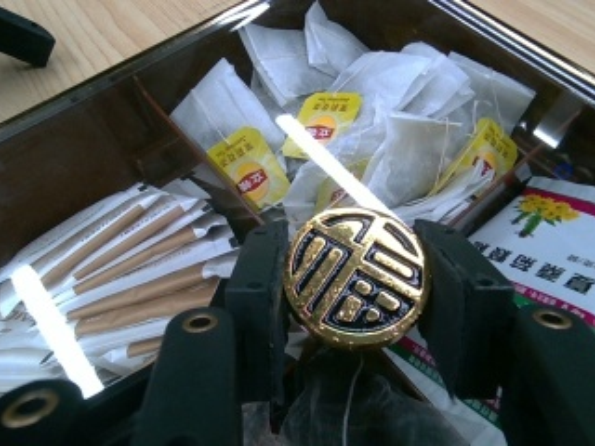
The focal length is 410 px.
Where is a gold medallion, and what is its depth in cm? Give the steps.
Pixel: (356, 274)
Edges: (356, 209), (356, 348)
Size in pixels = 348 - 209 = 139 px
Real size ≈ 3.1 cm
Distance from the camera = focal length × real size / size in pixels = 410 × 3.1 / 139 = 9.1 cm
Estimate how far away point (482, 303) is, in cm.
7.0
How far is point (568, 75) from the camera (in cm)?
15.1
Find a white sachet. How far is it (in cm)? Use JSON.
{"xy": [276, 51], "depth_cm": 17.6}
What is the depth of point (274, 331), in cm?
7.3
